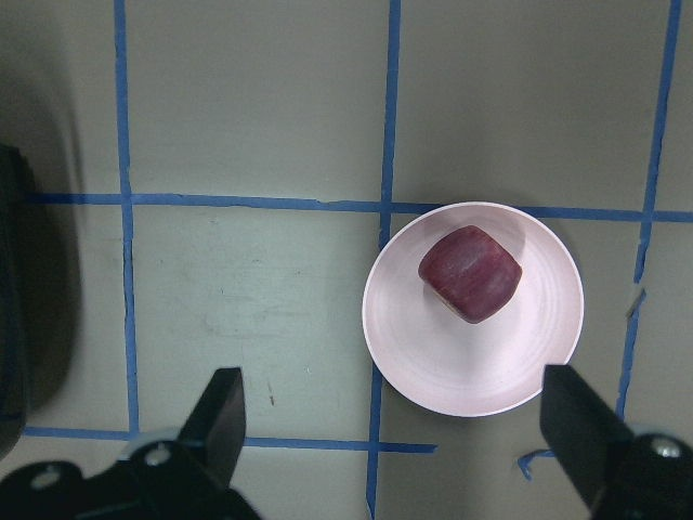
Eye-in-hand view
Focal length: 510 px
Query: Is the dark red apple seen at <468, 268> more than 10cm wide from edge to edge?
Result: No.
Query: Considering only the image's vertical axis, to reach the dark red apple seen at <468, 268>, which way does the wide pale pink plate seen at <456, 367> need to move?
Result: Up.
